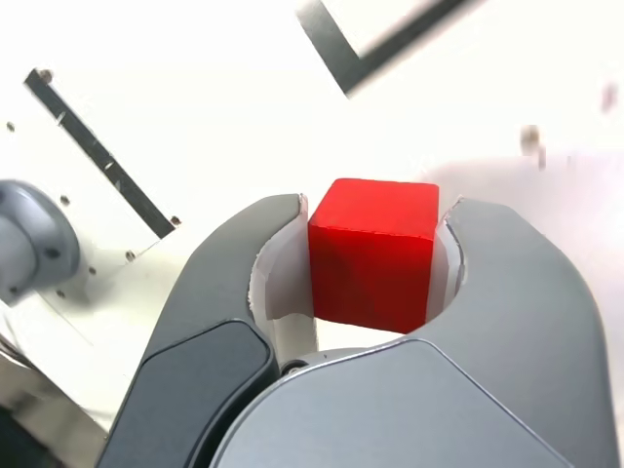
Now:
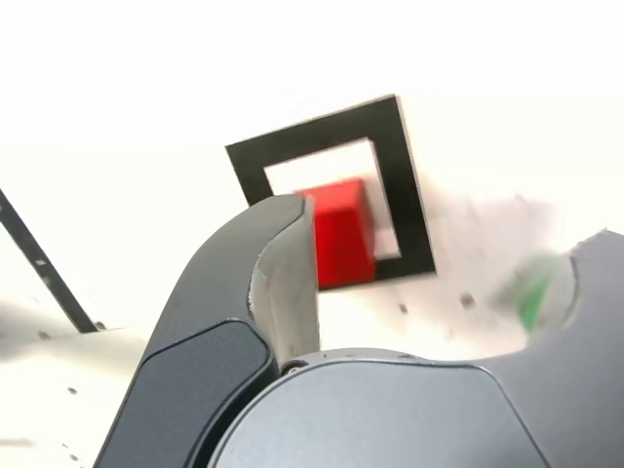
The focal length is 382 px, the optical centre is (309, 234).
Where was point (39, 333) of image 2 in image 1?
[126, 255]
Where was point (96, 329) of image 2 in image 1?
[172, 226]
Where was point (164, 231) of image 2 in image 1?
[207, 70]
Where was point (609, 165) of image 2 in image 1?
out of view
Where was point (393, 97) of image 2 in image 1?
out of view
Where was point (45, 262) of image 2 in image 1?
[112, 164]
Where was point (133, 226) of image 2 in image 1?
[178, 78]
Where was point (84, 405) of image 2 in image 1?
hidden
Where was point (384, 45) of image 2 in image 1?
out of view
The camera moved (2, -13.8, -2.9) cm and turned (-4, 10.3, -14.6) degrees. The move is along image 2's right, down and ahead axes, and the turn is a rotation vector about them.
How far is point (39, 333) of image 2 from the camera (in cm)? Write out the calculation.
Same point in image 1: (126, 255)
Lens distortion: small
Without the rotation = (126, 255) rotated by (4, -10.3, 14.6) degrees = (37, 168)
Parallax in y = 168 - 333 = -165 px
Pixels from centre = 168 - 234 = -66 px
Depth = (focal length * move down - pixels from centre * move ahead) / parallax = (382 * (-13.8) - (-66) * (-2.9)) / (-165) = (-5271.6 - 191.4) / (-165) = -5463 / (-165) = 33.1 cm
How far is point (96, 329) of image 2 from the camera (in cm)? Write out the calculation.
Same point in image 1: (172, 226)
Lens distortion: small
Without the rotation = (172, 226) rotated by (4, -10.3, 14.6) degrees = (98, 151)
Parallax in y = 151 - 329 = -178 px
Pixels from centre = 151 - 234 = -83 px
Depth = (focal length * move down - pixels from centre * move ahead) / parallax = (382 * (-13.8) - (-83) * (-2.9)) / (-178) = (-5271.6 - 240.7) / (-178) = -5512.3 / (-178) = 31.0 cm
